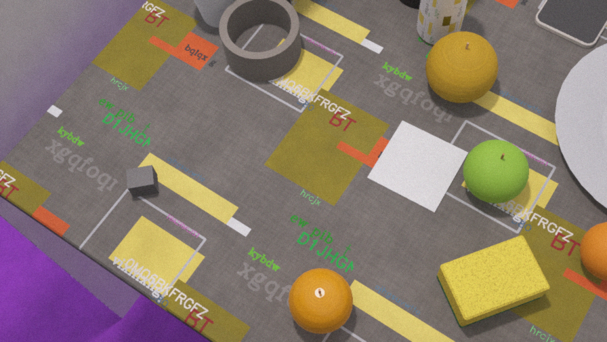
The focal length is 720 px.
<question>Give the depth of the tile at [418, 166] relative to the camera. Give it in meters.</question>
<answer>roughly 0.809 meters</answer>
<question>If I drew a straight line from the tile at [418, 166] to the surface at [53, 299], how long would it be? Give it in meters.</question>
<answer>roughly 1.041 meters</answer>
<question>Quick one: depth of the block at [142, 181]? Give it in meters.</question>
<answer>roughly 0.794 meters</answer>
